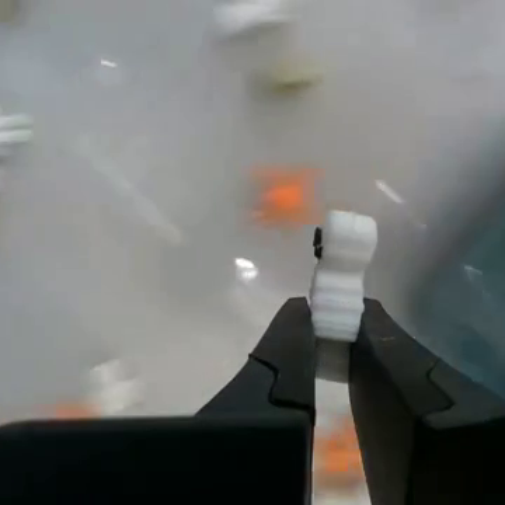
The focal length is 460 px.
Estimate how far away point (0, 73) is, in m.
0.192
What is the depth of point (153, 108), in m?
0.195
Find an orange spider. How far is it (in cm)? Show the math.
Pixel: (285, 181)
Edges: (286, 166), (286, 225)
Apparent size = 225 − 166 = 59 px
Actual size ≈ 2.6 cm
Distance = focal length × actual size / apparent size = 460 × 2.6 / 59 = 20.3 cm
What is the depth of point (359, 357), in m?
0.088
